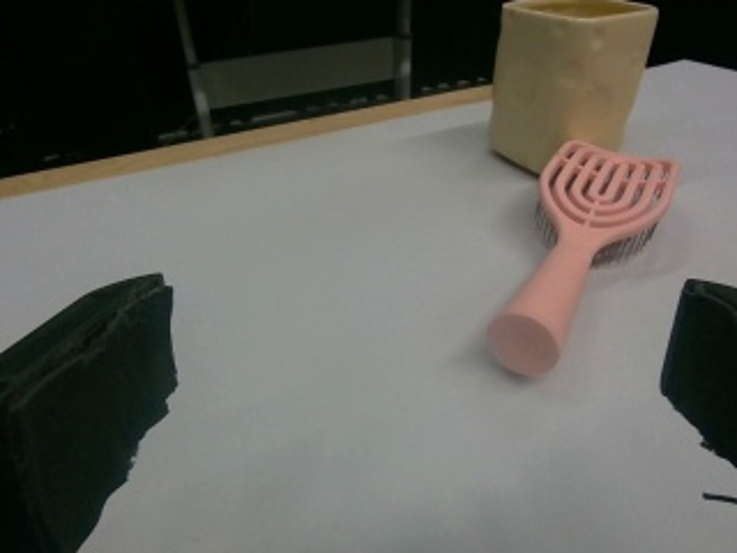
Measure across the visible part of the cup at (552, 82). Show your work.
True size ≈ 10.0 cm
Edges: (493, 74), (634, 95)
Size in the image = √((634 − 493)² + (95 − 74)²) = 143 px
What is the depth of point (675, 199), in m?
0.35
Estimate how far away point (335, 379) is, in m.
0.23
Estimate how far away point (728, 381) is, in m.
0.08
